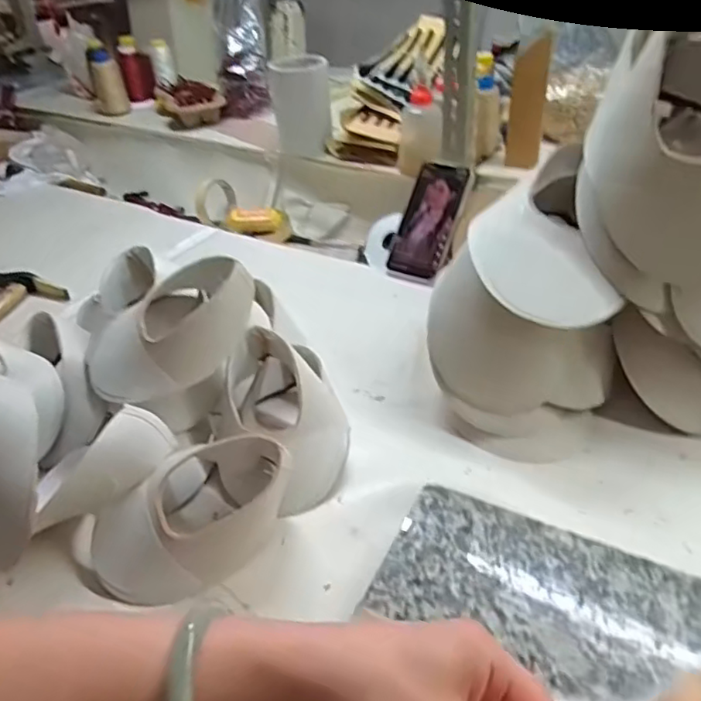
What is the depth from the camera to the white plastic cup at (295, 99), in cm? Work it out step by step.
Edge pixels: (297, 55), (301, 157)
True size across the line of sight: about 16.8 cm
Apparent size = sqrt((301 - 297)^2 + (157 - 55)^2) = 102 px
Focal length: about 600 px
Distance = focal length * true size / apparent size = 600 * 16.8 / 102 = 98.8 cm
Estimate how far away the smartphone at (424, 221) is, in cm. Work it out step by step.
Edge pixels: (447, 165), (410, 277)
True size across the line of sight: about 16.1 cm
Apparent size = sqrt((447 - 410)^2 + (277 - 165)^2) = 118 px
Distance = focal length * true size / apparent size = 600 * 16.1 / 118 = 81.9 cm
